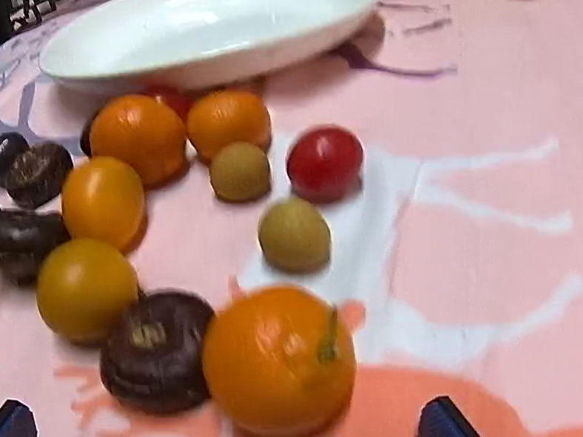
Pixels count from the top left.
The red cherry tomato at (326, 157) is the goal; which way does the orange at (280, 363) move relative to the camera: farther or closer? farther
width of the orange at (280, 363) less than 2 cm? no
As seen in the frame, should the red cherry tomato at (326, 157) be carried up or down to reach the orange at (280, 363)? down
For grasp planning: is the width of the red cherry tomato at (326, 157) less than 4.5 cm? yes
